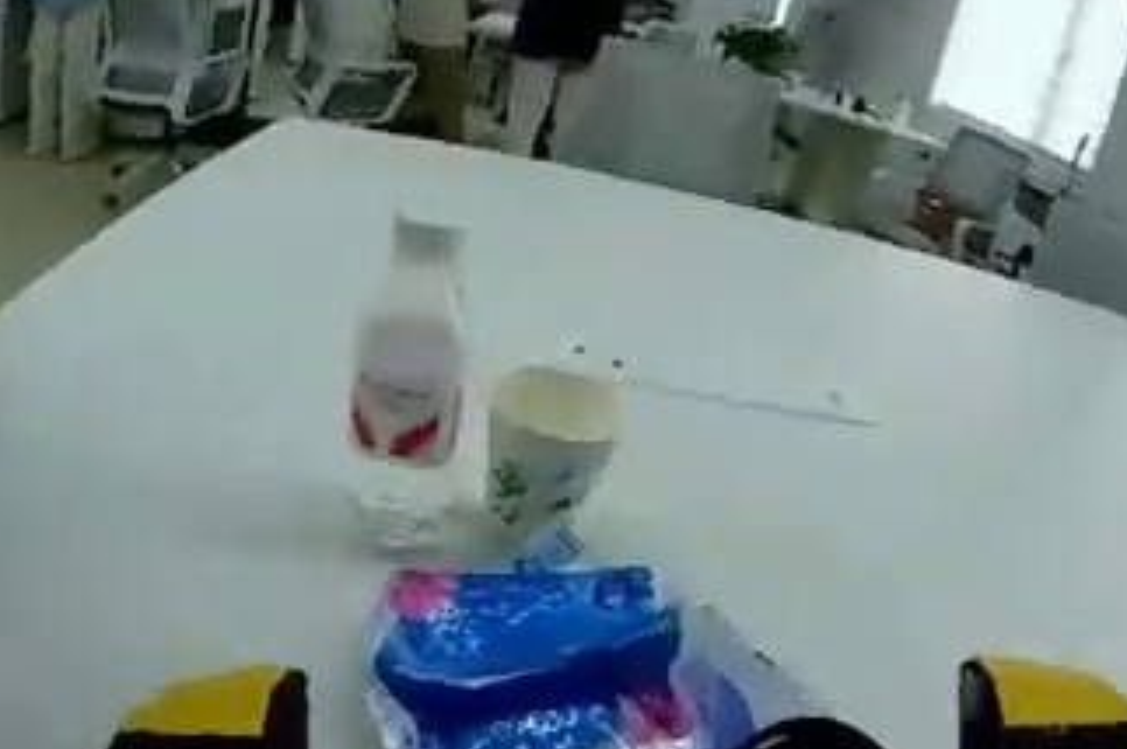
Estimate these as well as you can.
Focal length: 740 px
**Using column numbers that increase to the right, is the column of the thin white strip at column 719, row 393 the smaller number compared with the blue plastic packet at column 523, row 684?**
no

**Would it be a mistake to describe the thin white strip at column 719, row 393 as being to the left of the blue plastic packet at column 523, row 684 in this photo?**
yes

**Would the lens need a shorter focus distance for the blue plastic packet at column 523, row 684 than for the thin white strip at column 719, row 393?**
yes

**Suppose you skip the blue plastic packet at column 523, row 684 except when it is farther from the camera than the thin white strip at column 719, row 393. Do you skip the blue plastic packet at column 523, row 684?**
yes

**If fog creeps into the image from the bottom edge, which of the blue plastic packet at column 523, row 684 or the thin white strip at column 719, row 393 is swallowed first?**
the blue plastic packet

